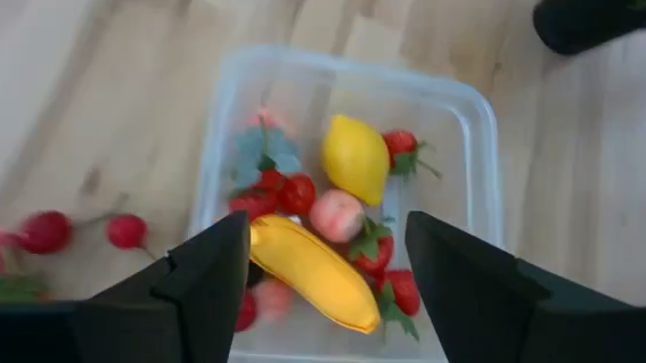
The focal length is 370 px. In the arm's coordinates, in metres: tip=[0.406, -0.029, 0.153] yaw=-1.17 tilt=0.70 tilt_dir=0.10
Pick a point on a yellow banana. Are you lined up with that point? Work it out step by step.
Yellow banana: at (310, 272)
Spot straight below the gripper: (269, 254)
Error right in the picture ≈ 0.026 m
Error up in the picture ≈ -0.010 m
Picture right, in the arm's axes = (cos(yaw), sin(yaw)) = (cos(-1.17), sin(-1.17)) = (0.390, -0.921)
Picture up, in the arm's axes = (-sin(yaw), cos(yaw)) = (0.921, 0.390)
Move = error right · picture right + error up · picture up = 0.026 · (0.390, -0.921) + (-0.010) · (0.921, 0.390) = (0.001, -0.028) m
New position = tip + move = (0.406, -0.029) + (0.001, -0.028) = (0.407, -0.057) m
Distance to move = √(0.001² + (-0.028)²) = 0.028 m
Lined up (within 0.02 m)? 0.028 ≥ 0.02, so no
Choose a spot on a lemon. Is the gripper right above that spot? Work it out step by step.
Lemon: at (356, 158)
Spot straight below the gripper: (269, 254)
Error right in the picture ≈ 0.055 m
Error up in the picture ≈ 0.059 m
Picture right, in the arm's axes = (cos(yaw), sin(yaw)) = (cos(-1.17), sin(-1.17)) = (0.390, -0.921)
Picture up, in the arm's axes = (-sin(yaw), cos(yaw)) = (0.921, 0.390)
Move = error right · picture right + error up · picture up = 0.055 · (0.390, -0.921) + 0.059 · (0.921, 0.390) = (0.076, -0.028) m
New position = tip + move = (0.406, -0.029) + (0.076, -0.028) = (0.482, -0.057) m
Distance to move = √(0.076² + (-0.028)²) = 0.081 m
Lined up (within 0.02 m)? 0.081 ≥ 0.02, so no
